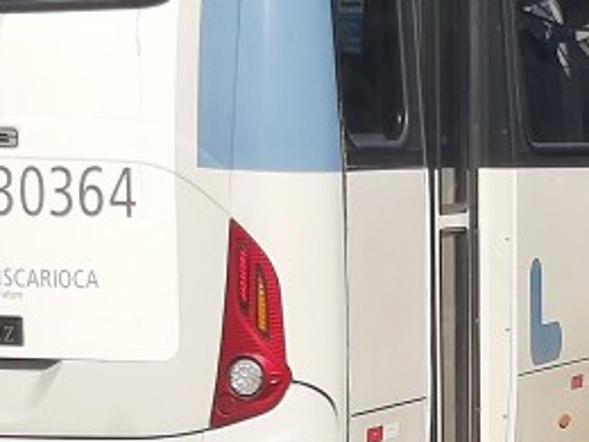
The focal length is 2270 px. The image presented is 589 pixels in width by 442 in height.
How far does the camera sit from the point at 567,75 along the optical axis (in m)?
9.45

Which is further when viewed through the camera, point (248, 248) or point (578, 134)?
point (578, 134)

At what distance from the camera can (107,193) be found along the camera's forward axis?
23.6ft

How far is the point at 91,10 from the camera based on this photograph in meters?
7.23

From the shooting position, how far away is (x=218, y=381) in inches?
281

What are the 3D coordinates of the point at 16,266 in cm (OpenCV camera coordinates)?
(-89, 15, 728)

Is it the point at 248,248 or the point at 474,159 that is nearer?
the point at 248,248

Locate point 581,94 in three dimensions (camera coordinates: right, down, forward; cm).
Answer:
(121, -54, 959)

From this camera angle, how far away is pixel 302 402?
7.14 metres

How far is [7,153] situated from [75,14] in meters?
0.50

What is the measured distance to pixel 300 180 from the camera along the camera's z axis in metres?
7.14

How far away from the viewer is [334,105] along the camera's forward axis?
727cm

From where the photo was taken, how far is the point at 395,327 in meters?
7.69

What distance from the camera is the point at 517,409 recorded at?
874 centimetres

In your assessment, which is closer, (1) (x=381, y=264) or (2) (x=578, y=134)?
(1) (x=381, y=264)

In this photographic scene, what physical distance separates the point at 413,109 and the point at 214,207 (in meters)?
1.08

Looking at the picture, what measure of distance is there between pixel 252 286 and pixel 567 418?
2.65 m

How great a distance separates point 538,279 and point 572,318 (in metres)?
0.46

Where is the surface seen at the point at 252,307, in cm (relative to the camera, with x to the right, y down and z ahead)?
(-13, 27, 711)

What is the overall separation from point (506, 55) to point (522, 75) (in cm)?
20

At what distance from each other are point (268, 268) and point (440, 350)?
1323 mm
